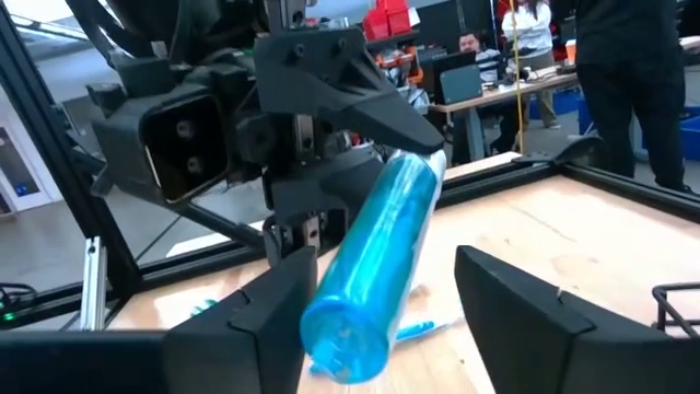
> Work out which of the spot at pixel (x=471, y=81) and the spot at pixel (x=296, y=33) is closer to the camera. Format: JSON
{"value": "spot at pixel (x=296, y=33)"}
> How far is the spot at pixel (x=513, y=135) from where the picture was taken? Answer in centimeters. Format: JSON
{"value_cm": 253.9}
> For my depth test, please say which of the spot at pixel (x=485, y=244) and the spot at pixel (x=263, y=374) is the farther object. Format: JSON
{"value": "spot at pixel (x=485, y=244)"}
